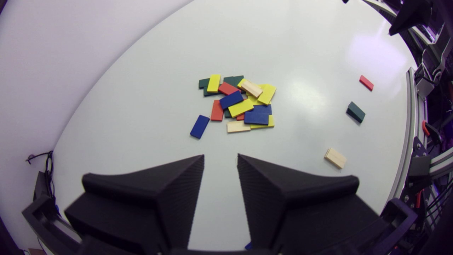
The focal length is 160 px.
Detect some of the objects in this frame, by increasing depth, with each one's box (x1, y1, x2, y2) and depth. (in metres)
- beige wooden block: [325, 148, 346, 169], 0.212 m
- yellow wooden block: [250, 115, 275, 129], 0.267 m
- blue wooden block: [244, 111, 269, 125], 0.274 m
- yellow wooden block: [227, 120, 251, 133], 0.278 m
- blue wooden block: [251, 104, 272, 115], 0.279 m
- yellow wooden block: [228, 99, 253, 118], 0.285 m
- beige wooden block: [241, 80, 263, 98], 0.288 m
- yellow wooden block: [258, 84, 276, 105], 0.288 m
- blue wooden block: [219, 91, 243, 110], 0.289 m
- blue wooden block: [190, 115, 210, 139], 0.292 m
- red wooden block: [211, 100, 224, 121], 0.295 m
- red wooden block: [218, 82, 239, 95], 0.310 m
- yellow wooden block: [207, 74, 220, 92], 0.318 m
- dark green wooden block: [199, 78, 210, 89], 0.335 m

